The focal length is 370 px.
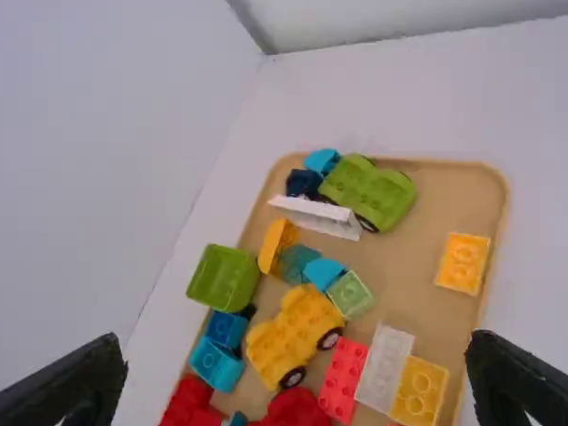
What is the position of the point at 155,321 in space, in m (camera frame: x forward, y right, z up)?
(0.469, -0.165, -0.139)

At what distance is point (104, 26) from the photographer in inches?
15.89

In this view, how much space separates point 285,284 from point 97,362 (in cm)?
31.1

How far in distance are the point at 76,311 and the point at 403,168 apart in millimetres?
404

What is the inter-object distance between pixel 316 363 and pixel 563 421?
291mm

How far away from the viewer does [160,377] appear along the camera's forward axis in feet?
1.39

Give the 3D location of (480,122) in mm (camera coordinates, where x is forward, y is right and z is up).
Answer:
(359, 198, 91)

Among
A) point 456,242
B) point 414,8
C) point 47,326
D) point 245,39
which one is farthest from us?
point 245,39

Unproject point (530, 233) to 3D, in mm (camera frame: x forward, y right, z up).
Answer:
(293, 204, -17)

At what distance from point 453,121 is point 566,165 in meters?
0.11

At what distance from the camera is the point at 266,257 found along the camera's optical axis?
38.0 centimetres

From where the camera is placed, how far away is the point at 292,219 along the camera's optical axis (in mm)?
409

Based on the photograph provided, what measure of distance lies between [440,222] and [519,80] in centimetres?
17.1

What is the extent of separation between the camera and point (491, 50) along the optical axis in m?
0.39

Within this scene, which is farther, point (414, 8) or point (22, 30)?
point (414, 8)

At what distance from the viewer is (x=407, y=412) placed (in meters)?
0.26

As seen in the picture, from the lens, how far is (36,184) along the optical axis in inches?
14.73

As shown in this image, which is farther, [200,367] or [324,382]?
[200,367]

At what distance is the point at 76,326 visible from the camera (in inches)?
16.90

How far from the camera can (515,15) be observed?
40.5 centimetres

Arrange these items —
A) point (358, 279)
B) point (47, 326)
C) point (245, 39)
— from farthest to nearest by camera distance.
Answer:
point (245, 39) → point (47, 326) → point (358, 279)

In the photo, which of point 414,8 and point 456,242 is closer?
point 456,242

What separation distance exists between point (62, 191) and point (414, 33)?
1.544ft
